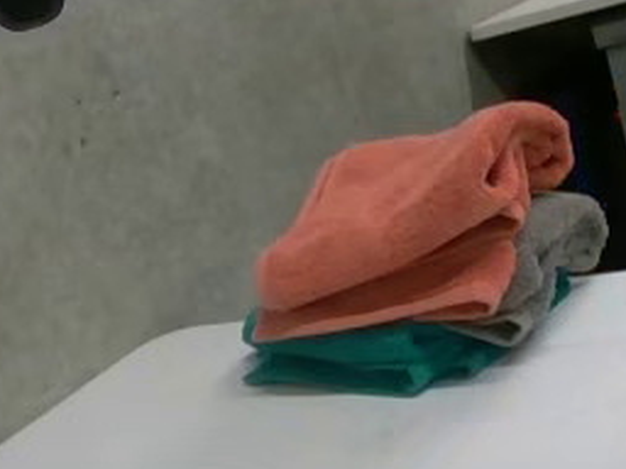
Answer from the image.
depth to the spot at (424, 91): 158.8 centimeters
the spot at (233, 152) behind the spot at (301, 252) (depth): 50.1 centimeters
the spot at (507, 25) depth (from camera): 174.3 centimeters
the spot at (299, 3) camera range: 131.2 centimeters
the spot at (448, 321) distance from viewpoint: 63.2 centimeters
